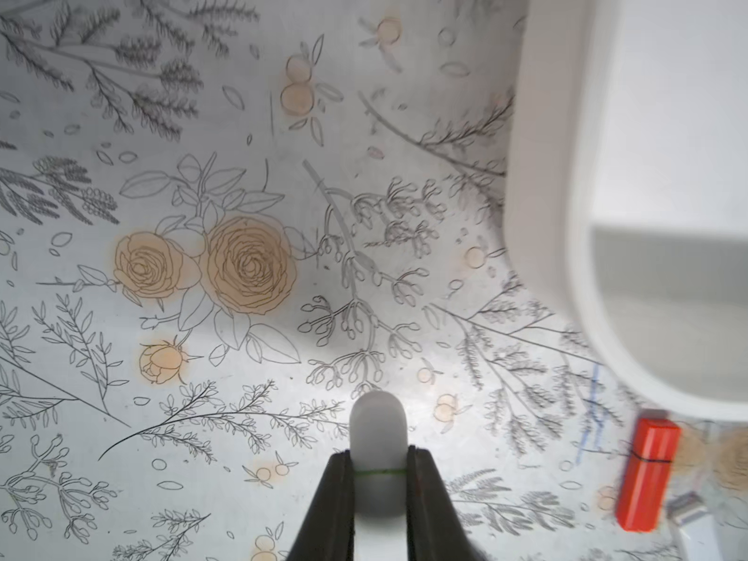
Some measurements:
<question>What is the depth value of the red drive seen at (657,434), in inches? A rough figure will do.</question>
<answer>Approximately 6 in.</answer>
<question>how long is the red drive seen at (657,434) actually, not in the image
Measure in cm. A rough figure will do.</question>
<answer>6 cm, roughly.</answer>
